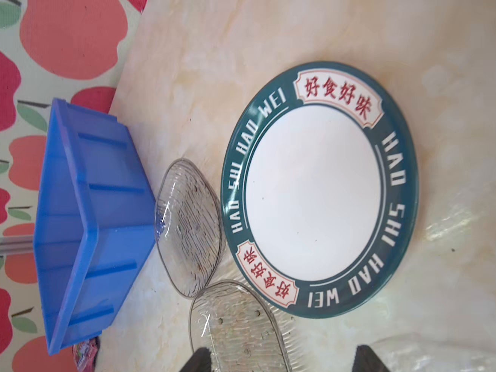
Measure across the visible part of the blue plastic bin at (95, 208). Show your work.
Physical span ≈ 39.5 cm
Opposite edges: (82, 340), (108, 114)
Span in pixels = √((108 - 82)² + (340 - 114)²) = 227 px
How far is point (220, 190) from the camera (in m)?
0.287
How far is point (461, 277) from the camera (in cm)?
14.6
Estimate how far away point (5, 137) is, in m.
0.513
